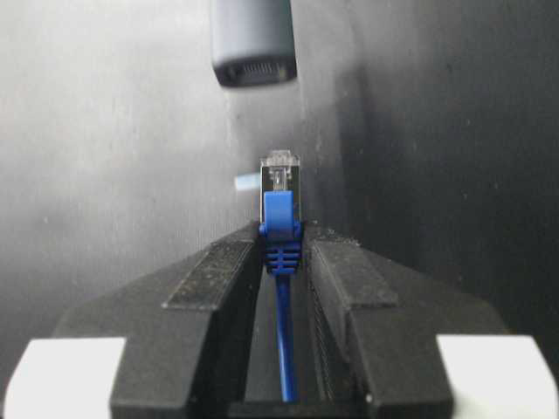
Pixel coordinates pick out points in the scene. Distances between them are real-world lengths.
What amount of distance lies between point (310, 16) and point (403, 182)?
0.312ft

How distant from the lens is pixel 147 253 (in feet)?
0.774

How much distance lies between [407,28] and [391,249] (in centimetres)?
10.6

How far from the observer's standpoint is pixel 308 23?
266mm

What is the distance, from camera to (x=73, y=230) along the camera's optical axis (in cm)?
24.4

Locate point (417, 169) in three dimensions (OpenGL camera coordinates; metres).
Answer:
(0.059, 0.020, -0.234)

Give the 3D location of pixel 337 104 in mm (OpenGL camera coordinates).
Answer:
(27, 50, -249)

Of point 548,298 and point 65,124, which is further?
point 65,124

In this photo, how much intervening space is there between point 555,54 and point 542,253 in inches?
3.59

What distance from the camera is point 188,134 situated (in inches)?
9.98

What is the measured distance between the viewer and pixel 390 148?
9.41 inches

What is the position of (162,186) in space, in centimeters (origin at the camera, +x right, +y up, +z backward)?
(-4.9, 1.4, -24.6)

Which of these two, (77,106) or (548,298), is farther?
(77,106)

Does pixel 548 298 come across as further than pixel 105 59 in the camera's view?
No

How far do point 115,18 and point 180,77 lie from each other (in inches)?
2.03

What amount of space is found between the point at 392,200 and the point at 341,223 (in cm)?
2.3

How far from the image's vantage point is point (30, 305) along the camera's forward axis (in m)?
0.234

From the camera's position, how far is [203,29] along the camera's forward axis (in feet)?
0.896

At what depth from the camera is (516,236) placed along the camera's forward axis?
0.219 m

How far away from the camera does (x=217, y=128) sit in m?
0.253
